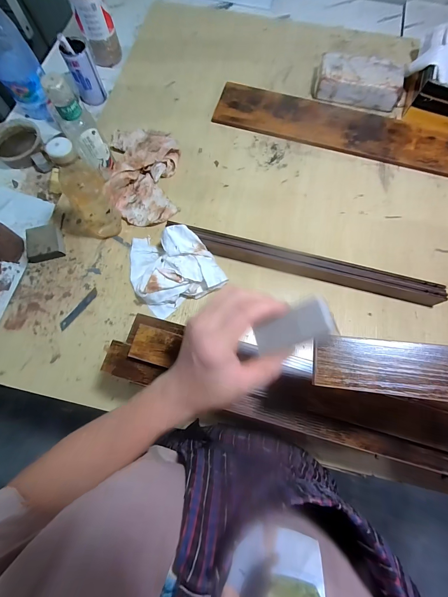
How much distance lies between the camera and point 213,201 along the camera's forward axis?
2.055 feet

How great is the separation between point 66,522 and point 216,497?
0.117m

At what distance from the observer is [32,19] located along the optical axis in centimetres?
114.4

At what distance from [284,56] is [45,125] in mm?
689

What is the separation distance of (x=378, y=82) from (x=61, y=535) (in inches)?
38.62

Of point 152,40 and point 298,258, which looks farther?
point 152,40

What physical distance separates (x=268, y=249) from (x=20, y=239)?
0.520m

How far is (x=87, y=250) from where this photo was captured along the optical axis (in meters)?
0.583

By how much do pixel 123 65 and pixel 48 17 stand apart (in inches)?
33.04

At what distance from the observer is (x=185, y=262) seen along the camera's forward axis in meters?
0.521

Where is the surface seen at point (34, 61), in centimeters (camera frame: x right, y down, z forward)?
(-44.2, -55.4, 62.2)

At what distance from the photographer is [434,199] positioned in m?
0.630

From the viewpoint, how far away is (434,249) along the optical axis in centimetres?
59.3

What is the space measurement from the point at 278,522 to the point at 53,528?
0.567 ft

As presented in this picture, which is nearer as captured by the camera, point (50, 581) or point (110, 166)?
point (50, 581)

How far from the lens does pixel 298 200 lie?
2.048 feet

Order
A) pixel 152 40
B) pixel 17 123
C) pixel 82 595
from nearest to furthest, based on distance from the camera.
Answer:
pixel 82 595 → pixel 17 123 → pixel 152 40

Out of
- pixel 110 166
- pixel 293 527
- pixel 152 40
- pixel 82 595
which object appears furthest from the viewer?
pixel 152 40

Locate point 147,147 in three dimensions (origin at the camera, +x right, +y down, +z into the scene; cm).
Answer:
(-17.4, -34.2, 60.3)

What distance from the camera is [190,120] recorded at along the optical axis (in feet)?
2.260

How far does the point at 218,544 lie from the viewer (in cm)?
19.4

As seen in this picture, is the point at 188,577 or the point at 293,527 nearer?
the point at 188,577

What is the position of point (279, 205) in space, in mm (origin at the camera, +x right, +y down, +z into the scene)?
(130, -216, 619)
